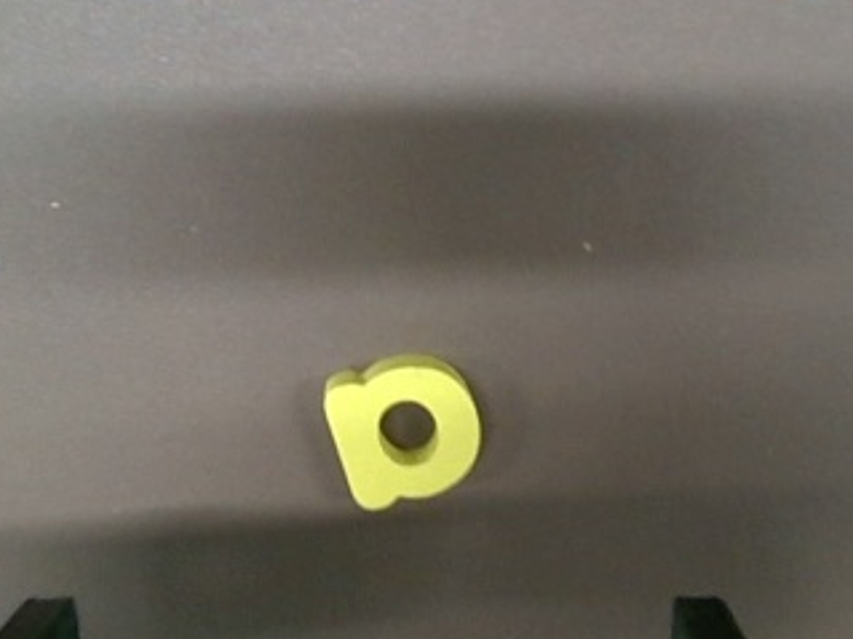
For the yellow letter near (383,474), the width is 25 mm.
